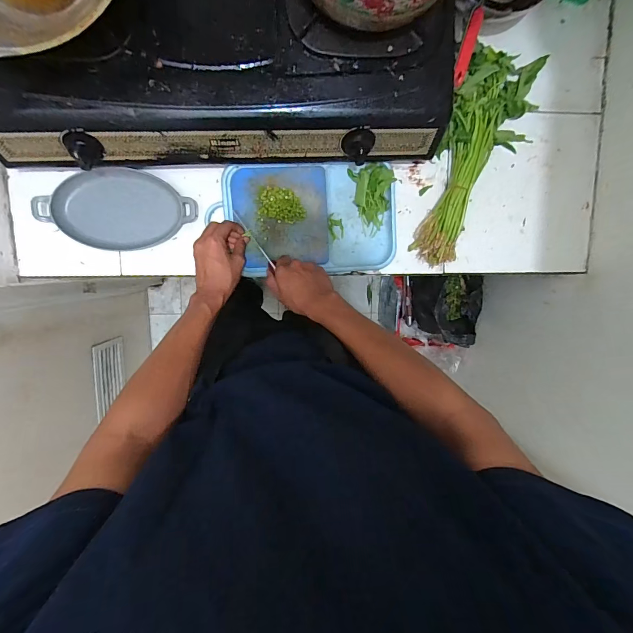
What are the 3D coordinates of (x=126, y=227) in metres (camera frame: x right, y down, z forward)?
(-0.331, -0.154, 0.625)

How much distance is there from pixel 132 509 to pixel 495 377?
3.500 ft

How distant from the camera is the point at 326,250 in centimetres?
64.7

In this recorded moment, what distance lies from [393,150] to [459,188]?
0.470 feet

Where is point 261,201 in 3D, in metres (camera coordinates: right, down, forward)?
(-0.096, -0.199, 0.621)

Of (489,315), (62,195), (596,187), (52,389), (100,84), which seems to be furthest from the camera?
(489,315)

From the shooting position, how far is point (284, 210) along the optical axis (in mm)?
621

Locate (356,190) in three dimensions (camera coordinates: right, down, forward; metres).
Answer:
(0.072, -0.228, 0.649)

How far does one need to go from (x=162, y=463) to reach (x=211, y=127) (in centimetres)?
46.0

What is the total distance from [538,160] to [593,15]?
26.1 cm

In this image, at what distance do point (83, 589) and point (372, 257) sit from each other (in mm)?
591

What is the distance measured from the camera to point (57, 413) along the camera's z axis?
0.888 meters

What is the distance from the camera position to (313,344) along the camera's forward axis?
1.671 feet

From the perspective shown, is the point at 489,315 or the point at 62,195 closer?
the point at 62,195

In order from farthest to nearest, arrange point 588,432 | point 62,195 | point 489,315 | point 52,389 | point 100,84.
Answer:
1. point 489,315
2. point 52,389
3. point 588,432
4. point 62,195
5. point 100,84

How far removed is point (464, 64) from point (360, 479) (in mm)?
606

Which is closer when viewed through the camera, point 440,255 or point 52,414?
point 440,255

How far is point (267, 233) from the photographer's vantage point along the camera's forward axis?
63.5cm

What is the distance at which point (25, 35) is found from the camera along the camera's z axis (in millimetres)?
438

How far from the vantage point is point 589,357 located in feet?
2.544

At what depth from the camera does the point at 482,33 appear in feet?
2.121

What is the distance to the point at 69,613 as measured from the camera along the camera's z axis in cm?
17.8

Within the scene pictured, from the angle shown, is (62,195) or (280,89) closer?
(280,89)
